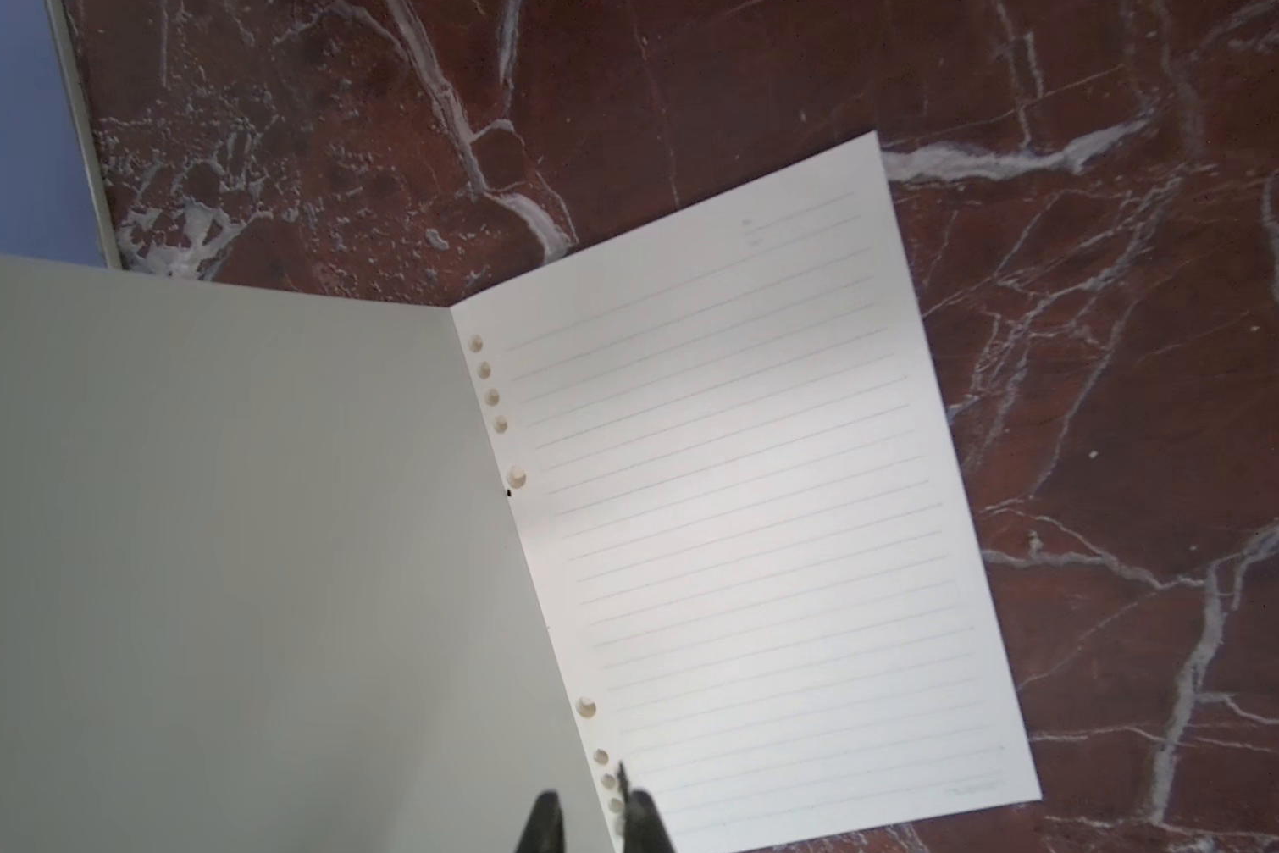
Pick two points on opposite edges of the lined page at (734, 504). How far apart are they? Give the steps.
Real size ~ 21.5 cm
Endpoints: (663, 219), (817, 836)
Size in pixels = sqrt((817 - 663)**2 + (836 - 219)**2) = 636 px
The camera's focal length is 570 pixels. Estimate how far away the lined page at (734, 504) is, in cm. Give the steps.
Depth = focal length * real size / size in pixels = 570 * 21.5 / 636 = 19.3 cm
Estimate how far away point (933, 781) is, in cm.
20.1
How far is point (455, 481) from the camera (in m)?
0.183
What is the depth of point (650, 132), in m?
0.193
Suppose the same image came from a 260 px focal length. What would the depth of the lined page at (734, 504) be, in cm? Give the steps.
Depth = focal length * real size / size in pixels = 260 * 21.5 / 636 = 8.8 cm
